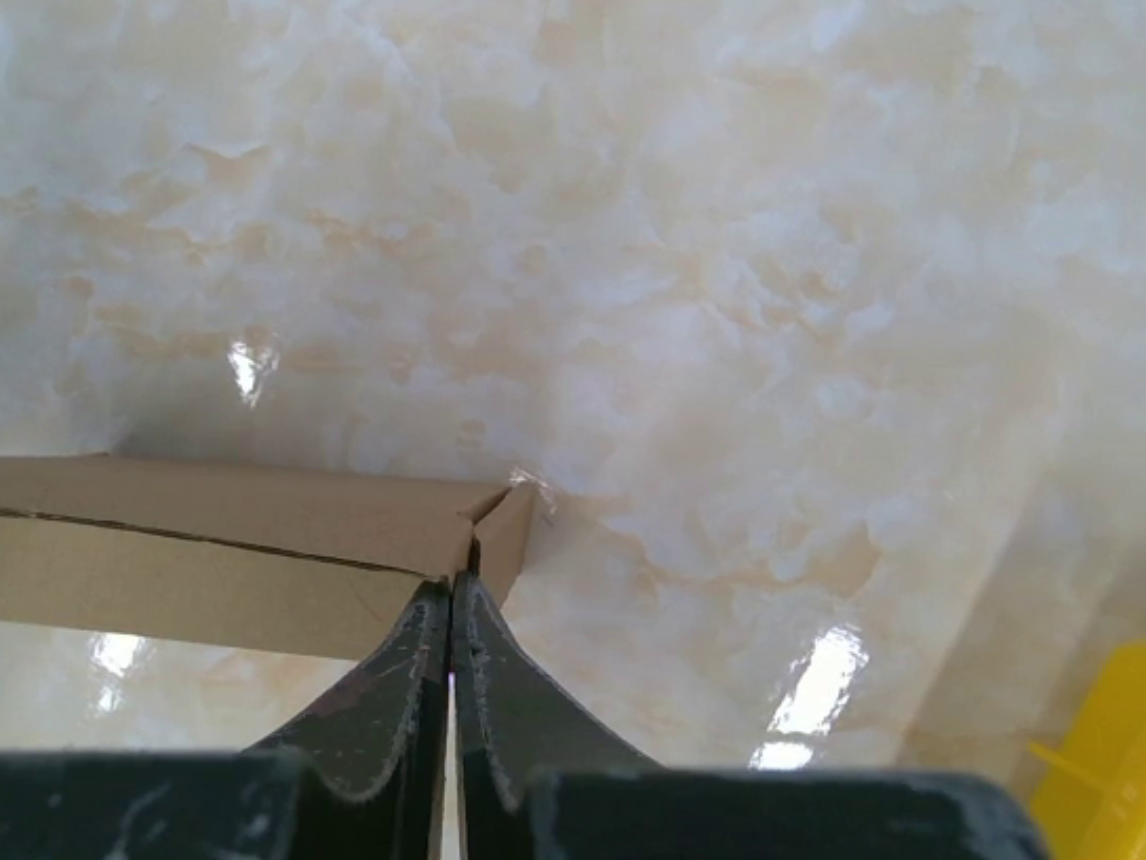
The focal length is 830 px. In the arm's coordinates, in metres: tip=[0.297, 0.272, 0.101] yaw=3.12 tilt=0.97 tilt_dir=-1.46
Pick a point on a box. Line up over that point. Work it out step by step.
Box: pixel (285, 561)
Going straight down, the gripper lands at: (511, 583)
Offset right in the picture ≈ -0.032 m
Offset up in the picture ≈ 0.006 m
Picture right, in the arm's axes = (cos(yaw), sin(yaw)) = (cos(3.12), sin(3.12)) = (-1.000, 0.022)
Picture up, in the arm's axes = (-sin(yaw), cos(yaw)) = (-0.022, -1.000)
Move = offset right * picture right + offset up * picture up = -0.032 * (-1.000, 0.022) + 0.006 * (-0.022, -1.000) = (0.032, -0.007) m
Goal = tip + move = (0.297, 0.272) + (0.032, -0.007) = (0.329, 0.265) m
Distance to move = sqrt(0.032^2 + (-0.007)^2) = 0.033 m
Lined up already (within 0.02 m)? 0.033 >= 0.02, so no
